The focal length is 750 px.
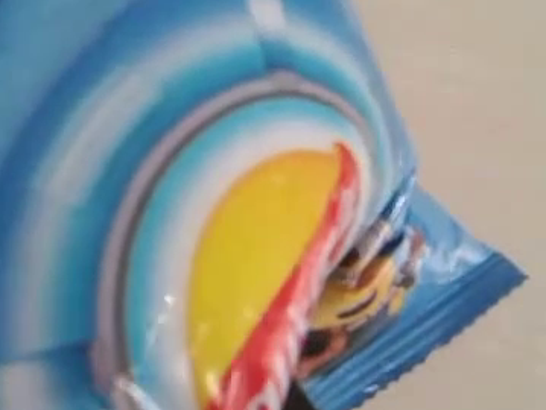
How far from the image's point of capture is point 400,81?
247 mm

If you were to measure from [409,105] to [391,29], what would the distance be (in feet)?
0.083

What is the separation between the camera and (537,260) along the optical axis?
0.247 meters

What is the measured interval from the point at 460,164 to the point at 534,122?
28 mm

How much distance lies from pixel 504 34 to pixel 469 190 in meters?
0.052

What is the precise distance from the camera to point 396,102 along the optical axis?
24.6 centimetres

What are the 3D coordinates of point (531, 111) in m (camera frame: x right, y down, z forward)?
(0.082, -0.030, 0.251)

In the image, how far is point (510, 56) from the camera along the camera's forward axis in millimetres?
252

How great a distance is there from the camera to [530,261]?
0.810ft

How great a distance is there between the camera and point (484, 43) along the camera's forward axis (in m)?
0.251

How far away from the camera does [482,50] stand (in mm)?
251

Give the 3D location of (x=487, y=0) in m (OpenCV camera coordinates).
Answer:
(0.069, -0.066, 0.252)

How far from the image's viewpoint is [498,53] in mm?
251

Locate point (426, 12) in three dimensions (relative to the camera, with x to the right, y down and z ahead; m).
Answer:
(0.049, -0.062, 0.250)

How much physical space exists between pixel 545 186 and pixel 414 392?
0.256ft

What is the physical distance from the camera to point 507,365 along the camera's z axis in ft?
0.799
